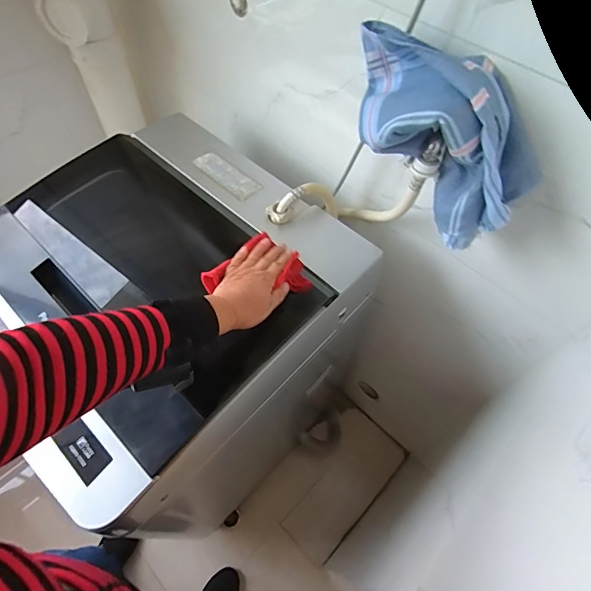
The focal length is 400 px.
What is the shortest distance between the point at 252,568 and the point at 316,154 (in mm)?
1173

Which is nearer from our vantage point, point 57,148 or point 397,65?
point 397,65

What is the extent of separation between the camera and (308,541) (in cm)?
120.7

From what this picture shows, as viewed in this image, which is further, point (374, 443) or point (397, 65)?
point (374, 443)

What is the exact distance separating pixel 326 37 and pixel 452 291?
126.8 cm

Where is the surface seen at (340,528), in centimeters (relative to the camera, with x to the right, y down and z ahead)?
(13.8, 72.1, 122.5)

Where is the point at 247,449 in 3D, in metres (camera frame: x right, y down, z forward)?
(-0.138, 0.441, 1.131)

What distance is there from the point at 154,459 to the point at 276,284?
27.1cm

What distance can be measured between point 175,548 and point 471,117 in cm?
134.6

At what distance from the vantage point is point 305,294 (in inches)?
22.87

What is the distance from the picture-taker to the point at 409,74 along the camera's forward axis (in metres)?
0.500

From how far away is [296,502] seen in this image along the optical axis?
1.260 meters

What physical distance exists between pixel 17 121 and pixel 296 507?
1.344m

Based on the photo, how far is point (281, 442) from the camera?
46.58 inches

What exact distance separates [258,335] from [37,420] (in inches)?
12.49

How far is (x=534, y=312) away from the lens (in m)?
0.646

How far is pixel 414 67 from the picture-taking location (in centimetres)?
49.3

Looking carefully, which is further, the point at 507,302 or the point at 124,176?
the point at 124,176

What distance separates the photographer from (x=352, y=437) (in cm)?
137.9

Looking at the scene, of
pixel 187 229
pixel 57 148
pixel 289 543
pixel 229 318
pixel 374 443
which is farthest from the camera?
pixel 374 443

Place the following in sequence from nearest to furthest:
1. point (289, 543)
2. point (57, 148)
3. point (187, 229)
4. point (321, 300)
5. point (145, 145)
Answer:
1. point (321, 300)
2. point (145, 145)
3. point (187, 229)
4. point (57, 148)
5. point (289, 543)

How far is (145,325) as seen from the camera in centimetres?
40.8

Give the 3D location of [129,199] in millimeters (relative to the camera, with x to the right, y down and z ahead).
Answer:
(-337, -194, 804)
